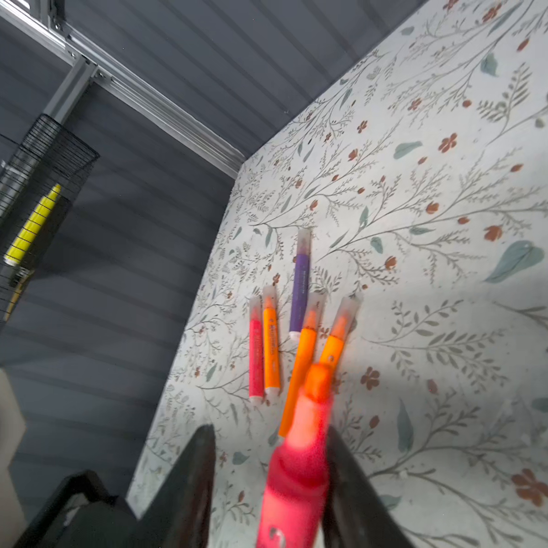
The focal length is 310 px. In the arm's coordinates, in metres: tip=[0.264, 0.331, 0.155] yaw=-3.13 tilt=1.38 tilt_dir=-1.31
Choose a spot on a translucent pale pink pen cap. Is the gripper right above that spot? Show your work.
Translucent pale pink pen cap: pixel (350, 303)
Spot straight below the gripper: (487, 510)
Error right in the picture ≈ -0.042 m
Error up in the picture ≈ 0.146 m
Picture right, in the arm's axes = (cos(yaw), sin(yaw)) = (cos(-3.13), sin(-3.13)) = (-1.000, -0.012)
Picture up, in the arm's axes = (-sin(yaw), cos(yaw)) = (0.012, -1.000)
Move = error right * picture right + error up * picture up = -0.042 * (-1.000, -0.012) + 0.146 * (0.012, -1.000) = (0.044, -0.145) m
Target = tip + move = (0.264, 0.331) + (0.044, -0.145) = (0.308, 0.186) m
Length of the move = sqrt(0.044^2 + (-0.145)^2) = 0.152 m
Lined up (within 0.02 m)? 0.152 >= 0.02, so no
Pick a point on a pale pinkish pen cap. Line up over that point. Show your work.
Pale pinkish pen cap: pixel (256, 299)
Spot straight below the gripper: (487, 510)
Error right in the picture ≈ -0.179 m
Error up in the picture ≈ 0.235 m
Picture right, in the arm's axes = (cos(yaw), sin(yaw)) = (cos(-3.13), sin(-3.13)) = (-1.000, -0.012)
Picture up, in the arm's axes = (-sin(yaw), cos(yaw)) = (0.012, -1.000)
Move = error right * picture right + error up * picture up = -0.179 * (-1.000, -0.012) + 0.235 * (0.012, -1.000) = (0.182, -0.233) m
Target = tip + move = (0.264, 0.331) + (0.182, -0.233) = (0.446, 0.098) m
Length of the move = sqrt(0.182^2 + (-0.233)^2) = 0.296 m
Lined up already (within 0.02 m)? 0.296 >= 0.02, so no
